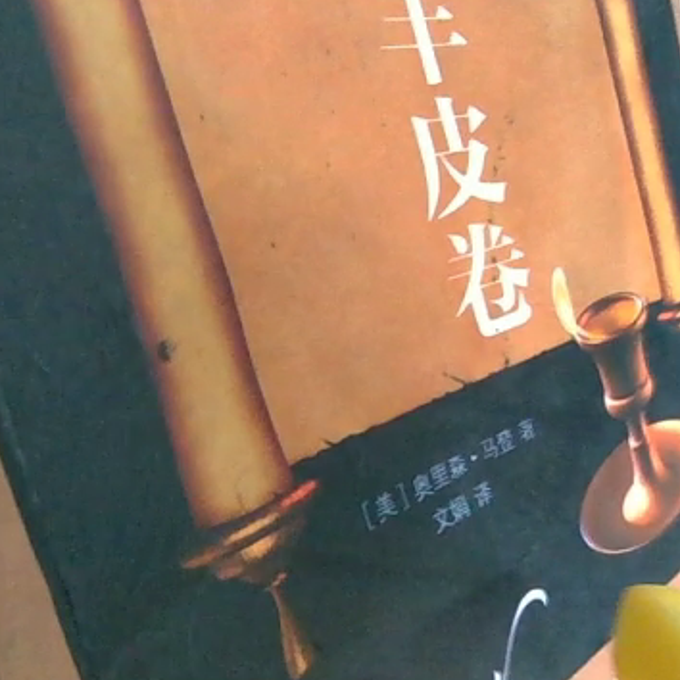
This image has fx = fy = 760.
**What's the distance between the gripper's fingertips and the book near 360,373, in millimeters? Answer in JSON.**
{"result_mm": 34}

